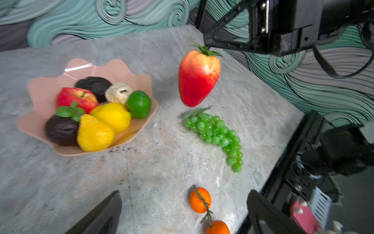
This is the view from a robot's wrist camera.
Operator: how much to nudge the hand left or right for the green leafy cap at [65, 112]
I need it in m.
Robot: 0.196m to the left
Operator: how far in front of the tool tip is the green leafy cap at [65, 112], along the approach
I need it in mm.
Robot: 142mm
